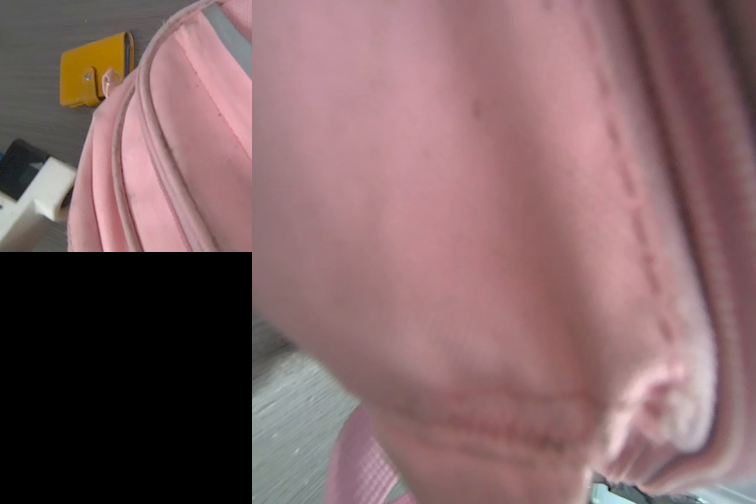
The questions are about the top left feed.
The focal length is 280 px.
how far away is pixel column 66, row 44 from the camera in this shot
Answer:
0.467m.
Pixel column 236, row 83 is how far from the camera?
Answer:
0.112m.
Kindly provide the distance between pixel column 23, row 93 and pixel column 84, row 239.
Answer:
0.399m.
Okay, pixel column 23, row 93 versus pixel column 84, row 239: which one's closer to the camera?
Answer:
Pixel column 84, row 239.
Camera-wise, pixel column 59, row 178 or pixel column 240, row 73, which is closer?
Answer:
Pixel column 240, row 73.
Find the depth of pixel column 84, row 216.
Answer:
0.133m.
